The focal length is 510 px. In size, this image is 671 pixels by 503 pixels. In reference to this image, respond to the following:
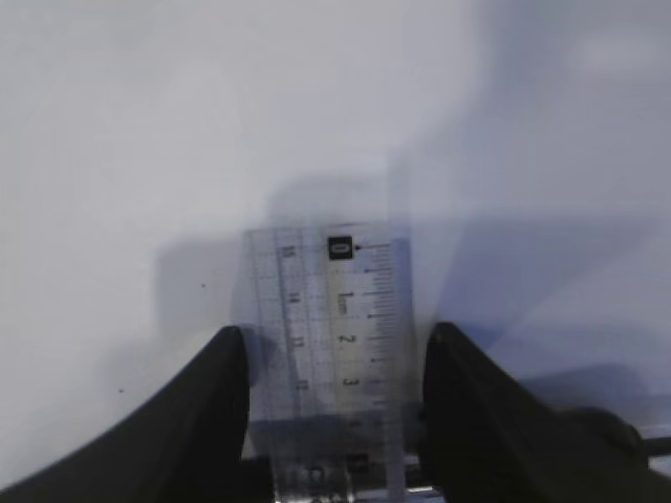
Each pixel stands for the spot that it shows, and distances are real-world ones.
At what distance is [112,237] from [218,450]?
55 mm

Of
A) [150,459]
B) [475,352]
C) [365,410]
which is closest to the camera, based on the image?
[150,459]

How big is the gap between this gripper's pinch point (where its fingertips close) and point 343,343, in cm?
0.3

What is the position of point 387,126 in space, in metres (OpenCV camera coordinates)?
(0.011, -0.023, 0.111)

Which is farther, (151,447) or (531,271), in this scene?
(531,271)

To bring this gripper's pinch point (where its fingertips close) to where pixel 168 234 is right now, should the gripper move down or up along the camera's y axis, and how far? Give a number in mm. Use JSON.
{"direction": "up", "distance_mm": 25}

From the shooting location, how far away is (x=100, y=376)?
0.127 meters

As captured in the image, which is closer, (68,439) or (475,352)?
(475,352)

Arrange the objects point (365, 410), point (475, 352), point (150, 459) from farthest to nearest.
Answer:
point (365, 410), point (475, 352), point (150, 459)

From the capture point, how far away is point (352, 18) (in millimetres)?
106

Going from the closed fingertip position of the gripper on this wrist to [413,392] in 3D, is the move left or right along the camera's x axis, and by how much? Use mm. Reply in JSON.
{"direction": "right", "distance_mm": 19}

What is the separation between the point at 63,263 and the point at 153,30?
0.187ft

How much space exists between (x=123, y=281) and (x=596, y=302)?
109 mm

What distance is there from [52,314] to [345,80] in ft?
0.290

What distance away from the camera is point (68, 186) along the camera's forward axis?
0.384ft

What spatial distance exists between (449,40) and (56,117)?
8.6 centimetres

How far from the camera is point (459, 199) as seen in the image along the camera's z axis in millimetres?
113

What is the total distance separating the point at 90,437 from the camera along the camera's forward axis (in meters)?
0.131

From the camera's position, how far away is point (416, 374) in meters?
0.121

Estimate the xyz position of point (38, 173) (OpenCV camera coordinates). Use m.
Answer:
(-0.067, -0.013, 0.117)

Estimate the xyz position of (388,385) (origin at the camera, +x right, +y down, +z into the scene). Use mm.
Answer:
(12, 36, 120)

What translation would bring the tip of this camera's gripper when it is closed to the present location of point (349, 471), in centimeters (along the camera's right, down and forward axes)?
(0.4, 3.1, 0.0)

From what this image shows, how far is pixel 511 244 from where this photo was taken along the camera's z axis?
115 mm

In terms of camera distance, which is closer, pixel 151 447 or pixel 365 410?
pixel 151 447

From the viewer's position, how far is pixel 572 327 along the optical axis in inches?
4.68

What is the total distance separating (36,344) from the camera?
12.6 centimetres

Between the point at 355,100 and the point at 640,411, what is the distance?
0.324 ft
